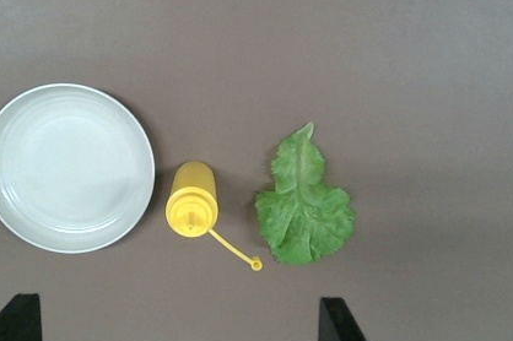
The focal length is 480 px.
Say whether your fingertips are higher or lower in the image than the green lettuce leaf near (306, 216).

lower

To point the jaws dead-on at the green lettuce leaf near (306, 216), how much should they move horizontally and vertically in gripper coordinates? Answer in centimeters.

12.4 cm right / 8.4 cm down

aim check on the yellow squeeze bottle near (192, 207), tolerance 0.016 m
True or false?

false

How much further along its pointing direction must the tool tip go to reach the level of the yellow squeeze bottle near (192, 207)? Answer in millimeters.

258 mm

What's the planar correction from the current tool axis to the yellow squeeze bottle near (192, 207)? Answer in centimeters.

0.7 cm left / 3.5 cm down

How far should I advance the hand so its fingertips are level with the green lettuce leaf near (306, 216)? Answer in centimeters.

39.8 cm

